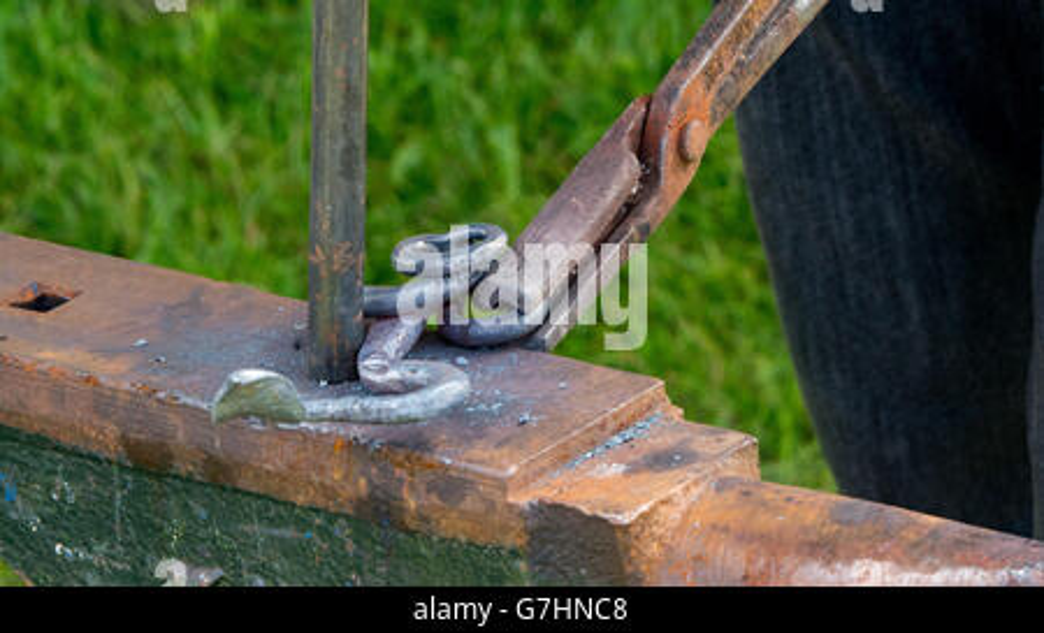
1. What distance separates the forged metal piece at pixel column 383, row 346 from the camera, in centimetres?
105 cm from the camera.
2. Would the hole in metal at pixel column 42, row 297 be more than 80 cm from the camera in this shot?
Yes.
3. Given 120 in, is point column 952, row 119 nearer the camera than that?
Yes.
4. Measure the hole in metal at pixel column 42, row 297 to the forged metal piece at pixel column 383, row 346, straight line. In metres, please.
Close to 0.19 m.
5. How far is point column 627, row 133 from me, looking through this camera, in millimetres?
I'd say 1117 mm.
